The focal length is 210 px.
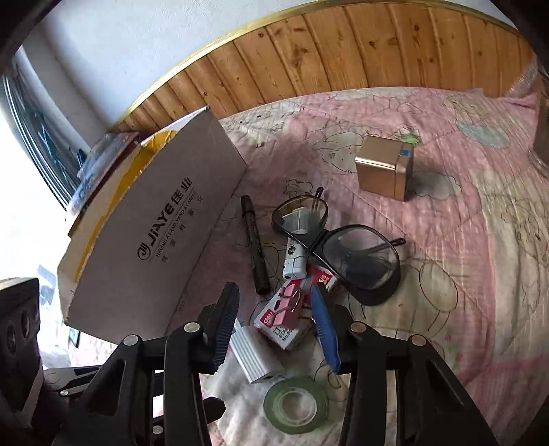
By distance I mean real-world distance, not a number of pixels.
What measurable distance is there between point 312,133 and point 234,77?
327 mm

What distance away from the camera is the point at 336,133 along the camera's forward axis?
11.35 inches

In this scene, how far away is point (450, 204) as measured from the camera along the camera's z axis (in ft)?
0.510

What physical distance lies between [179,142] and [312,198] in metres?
0.163

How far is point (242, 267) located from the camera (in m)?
0.216

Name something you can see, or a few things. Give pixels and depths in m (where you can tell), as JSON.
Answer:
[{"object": "small white gadget", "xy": [294, 262], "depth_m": 0.169}, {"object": "pink cartoon-print quilt", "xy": [463, 213]}, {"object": "red-and-white staple box", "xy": [281, 334], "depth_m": 0.146}, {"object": "grey cardboard box", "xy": [154, 247], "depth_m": 0.193}]

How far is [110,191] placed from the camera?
0.310 meters

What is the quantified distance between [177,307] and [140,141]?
25.41 inches

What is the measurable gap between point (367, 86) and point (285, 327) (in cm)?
50.7

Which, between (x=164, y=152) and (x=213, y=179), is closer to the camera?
(x=164, y=152)

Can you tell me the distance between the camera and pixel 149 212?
185 millimetres

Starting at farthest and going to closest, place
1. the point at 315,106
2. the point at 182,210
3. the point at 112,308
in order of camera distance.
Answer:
the point at 315,106 > the point at 182,210 > the point at 112,308

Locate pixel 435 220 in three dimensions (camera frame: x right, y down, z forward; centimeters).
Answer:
(15.1, -1.1, 15.5)

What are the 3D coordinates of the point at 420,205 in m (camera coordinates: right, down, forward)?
(0.144, -0.026, 0.171)

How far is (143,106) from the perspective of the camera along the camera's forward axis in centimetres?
57.5

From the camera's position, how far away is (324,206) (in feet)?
0.665

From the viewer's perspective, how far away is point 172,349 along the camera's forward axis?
0.062 metres

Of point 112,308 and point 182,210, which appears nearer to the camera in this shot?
point 112,308
